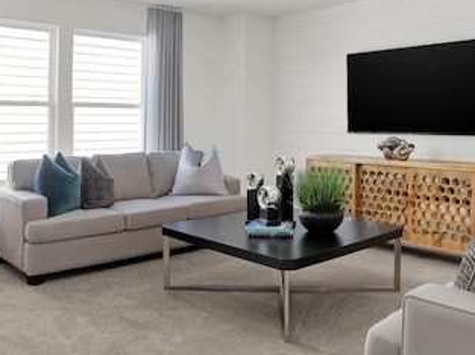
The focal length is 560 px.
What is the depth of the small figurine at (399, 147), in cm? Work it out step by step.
Endpoints: (377, 146), (415, 149)
Actual size ≈ 34.1 cm
Size in pixels = √((415 − 377)² + (149 − 146)²) = 38 px
Distance from the camera = focal length × actual size ÷ size in pixels = 560 × 34.1 ÷ 38 = 502.5 cm
